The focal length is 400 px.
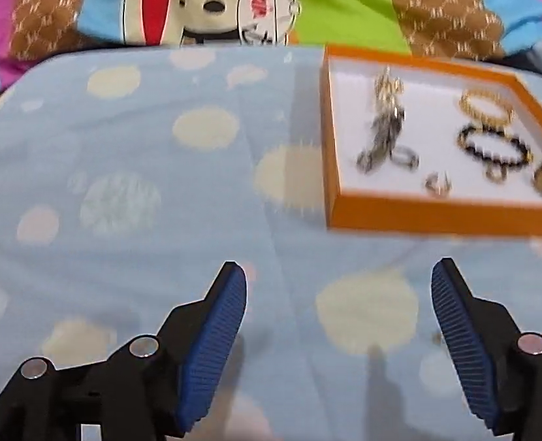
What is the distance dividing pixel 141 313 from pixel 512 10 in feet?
1.872

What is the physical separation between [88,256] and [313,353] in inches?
5.07

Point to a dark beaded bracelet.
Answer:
(494, 146)

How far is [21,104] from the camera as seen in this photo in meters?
0.294

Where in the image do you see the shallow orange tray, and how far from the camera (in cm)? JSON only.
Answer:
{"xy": [467, 217], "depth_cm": 21.3}

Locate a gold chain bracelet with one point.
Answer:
(487,106)

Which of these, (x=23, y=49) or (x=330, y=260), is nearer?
(x=330, y=260)

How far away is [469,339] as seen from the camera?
83 millimetres

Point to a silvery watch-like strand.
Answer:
(382, 129)

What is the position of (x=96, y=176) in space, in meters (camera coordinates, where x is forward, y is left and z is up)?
(0.246, 0.115, 0.025)

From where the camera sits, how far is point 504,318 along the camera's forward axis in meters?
0.083

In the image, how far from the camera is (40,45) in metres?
0.396

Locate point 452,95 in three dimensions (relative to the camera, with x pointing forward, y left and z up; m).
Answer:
(0.351, -0.177, 0.120)

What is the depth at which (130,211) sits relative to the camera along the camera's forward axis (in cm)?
23.0

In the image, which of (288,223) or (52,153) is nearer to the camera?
(288,223)

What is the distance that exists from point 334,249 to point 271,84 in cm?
18.0

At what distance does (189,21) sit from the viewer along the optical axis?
1.322 ft

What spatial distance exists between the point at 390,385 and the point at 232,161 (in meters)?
0.170

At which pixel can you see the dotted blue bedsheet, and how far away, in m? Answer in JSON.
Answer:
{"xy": [141, 195], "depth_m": 0.240}

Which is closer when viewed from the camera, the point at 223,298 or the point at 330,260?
the point at 223,298

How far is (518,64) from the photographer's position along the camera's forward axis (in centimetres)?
44.9

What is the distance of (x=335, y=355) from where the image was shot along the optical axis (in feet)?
0.585
